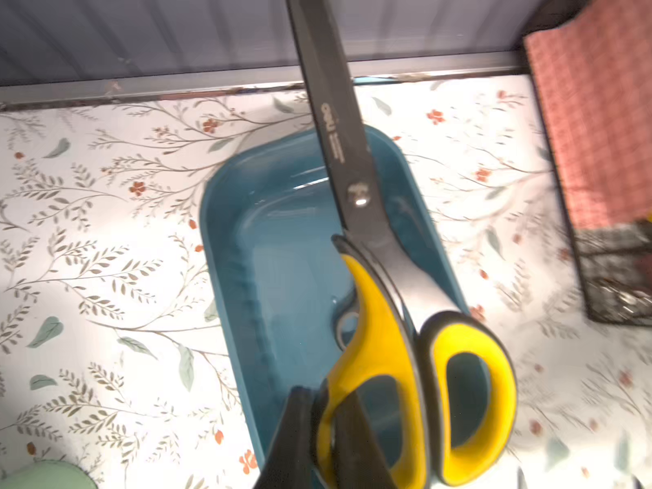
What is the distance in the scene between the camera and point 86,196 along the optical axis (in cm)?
26.4

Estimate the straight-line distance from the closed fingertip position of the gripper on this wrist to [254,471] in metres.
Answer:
0.19

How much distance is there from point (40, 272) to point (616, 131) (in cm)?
51.7

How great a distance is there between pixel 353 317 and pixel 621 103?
0.897 feet

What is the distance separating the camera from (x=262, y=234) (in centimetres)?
26.2

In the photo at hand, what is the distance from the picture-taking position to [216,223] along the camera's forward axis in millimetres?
215

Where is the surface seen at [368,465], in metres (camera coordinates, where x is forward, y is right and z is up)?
(0.061, 0.009, -0.046)

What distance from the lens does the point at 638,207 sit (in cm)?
21.8

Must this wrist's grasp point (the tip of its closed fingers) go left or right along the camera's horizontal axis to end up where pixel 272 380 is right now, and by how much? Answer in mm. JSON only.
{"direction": "left", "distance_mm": 43}

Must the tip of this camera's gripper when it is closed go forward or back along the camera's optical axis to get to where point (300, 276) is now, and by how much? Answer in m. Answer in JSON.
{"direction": "forward", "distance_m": 0.162}

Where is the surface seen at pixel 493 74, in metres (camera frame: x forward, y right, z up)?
(0.321, 0.193, 0.184)

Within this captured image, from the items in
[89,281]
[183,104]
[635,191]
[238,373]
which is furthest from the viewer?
[183,104]

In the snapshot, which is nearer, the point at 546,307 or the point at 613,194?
the point at 613,194

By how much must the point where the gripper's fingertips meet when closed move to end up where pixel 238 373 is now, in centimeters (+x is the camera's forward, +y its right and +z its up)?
(8.4, -5.6, -2.9)

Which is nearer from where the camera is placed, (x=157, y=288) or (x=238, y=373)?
(x=238, y=373)

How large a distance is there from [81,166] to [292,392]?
31.9 centimetres

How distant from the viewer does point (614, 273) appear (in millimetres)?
269

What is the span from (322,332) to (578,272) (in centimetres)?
25.3

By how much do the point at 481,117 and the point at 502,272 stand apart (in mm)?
157

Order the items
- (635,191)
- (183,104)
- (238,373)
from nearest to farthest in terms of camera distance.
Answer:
(238,373)
(635,191)
(183,104)

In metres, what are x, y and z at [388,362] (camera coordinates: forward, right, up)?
(0.081, 0.018, -0.032)

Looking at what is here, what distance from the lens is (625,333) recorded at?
10.39 inches

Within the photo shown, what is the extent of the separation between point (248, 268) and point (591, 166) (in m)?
0.32

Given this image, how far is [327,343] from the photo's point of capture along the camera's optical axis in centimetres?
24.8

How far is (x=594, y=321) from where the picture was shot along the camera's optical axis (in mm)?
263

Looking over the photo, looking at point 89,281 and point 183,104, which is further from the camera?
point 183,104

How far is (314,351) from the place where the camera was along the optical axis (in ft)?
0.81
